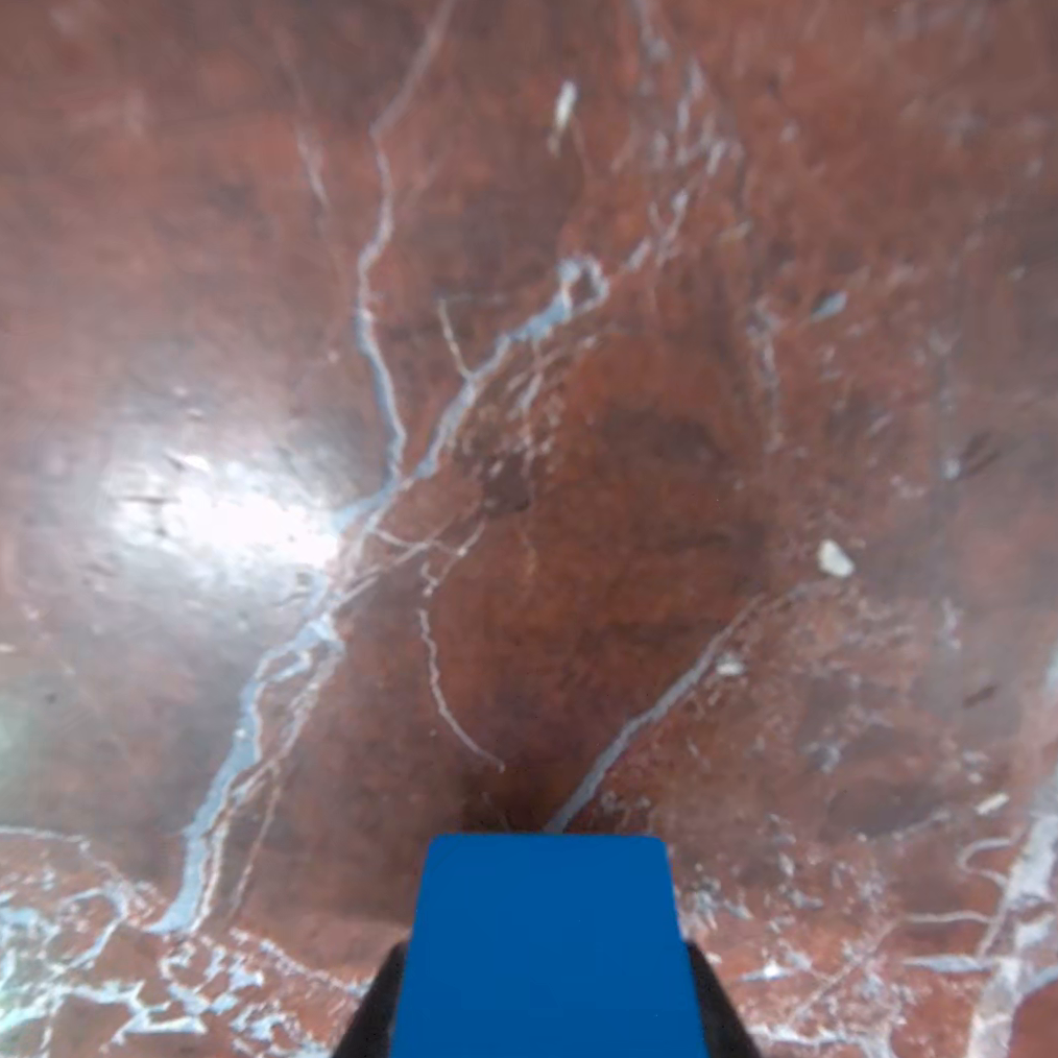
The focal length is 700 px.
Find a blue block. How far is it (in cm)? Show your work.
Pixel: (545, 1047)
Endpoints: (395, 1013), (698, 1013)
Size in the image = 698 − 395 = 303 px
Real size ≈ 3.1 cm
Depth = focal length × real size ÷ size in the image = 700 × 3.1 ÷ 303 = 7.2 cm
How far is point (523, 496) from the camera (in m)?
0.079
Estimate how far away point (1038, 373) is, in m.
0.074
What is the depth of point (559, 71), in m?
0.063
